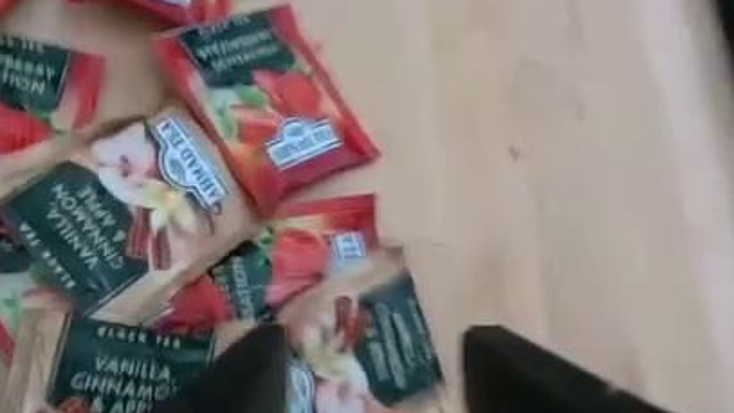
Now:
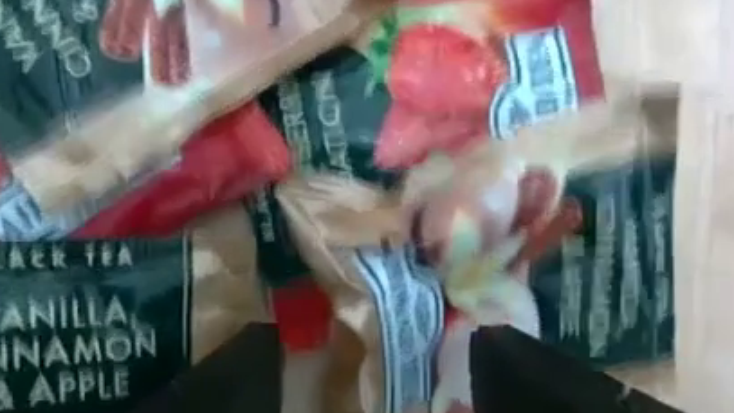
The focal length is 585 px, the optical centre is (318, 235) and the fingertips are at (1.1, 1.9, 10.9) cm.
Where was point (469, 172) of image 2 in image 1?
[311, 304]
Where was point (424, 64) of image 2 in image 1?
[289, 249]
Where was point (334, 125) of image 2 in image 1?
[243, 283]
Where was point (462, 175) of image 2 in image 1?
[307, 306]
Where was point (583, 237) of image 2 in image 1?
[374, 327]
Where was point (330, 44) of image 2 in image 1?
[241, 241]
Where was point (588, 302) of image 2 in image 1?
[388, 361]
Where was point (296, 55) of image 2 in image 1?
[224, 248]
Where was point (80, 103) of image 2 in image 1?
[118, 283]
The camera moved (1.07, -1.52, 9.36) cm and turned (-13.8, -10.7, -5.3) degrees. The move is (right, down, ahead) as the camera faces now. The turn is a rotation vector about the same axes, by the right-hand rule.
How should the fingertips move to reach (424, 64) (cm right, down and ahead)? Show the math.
Same point in image 1: (289, 249)
Lens distortion: too large to triangulate
Depth by eye ≈ 10.0 cm
Right of the camera = (x - centre x) × depth / focal length = (424 - 318) × 10.0 / 585 = 1.8 cm
Down from the camera = (y - centre y) × depth / focal length = (64 - 235) × 10.0 / 585 = -2.9 cm
Offset = (right, down, depth) - fingertips = (1.8, -2.9, 10.0) - (1.1, 1.9, 10.9) = (0.7, -4.8, -0.9) cm
Would closing now pinch that exact spot? no
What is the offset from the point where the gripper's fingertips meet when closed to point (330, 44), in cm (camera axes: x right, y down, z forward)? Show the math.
Same point in image 1: (241, 241)
Lens distortion: too large to triangulate
Depth by eye ≈ 9.8 cm
Right of the camera = (x - centre x) × depth / focal length = (330 - 318) × 9.8 / 585 = 0.2 cm
Down from the camera = (y - centre y) × depth / focal length = (44 - 235) × 9.8 / 585 = -3.2 cm
Offset = (right, down, depth) - fingertips = (0.2, -3.2, 9.8) - (1.1, 1.9, 10.9) = (-0.9, -5.1, -1.1) cm
Would closing now pinch that exact spot? no
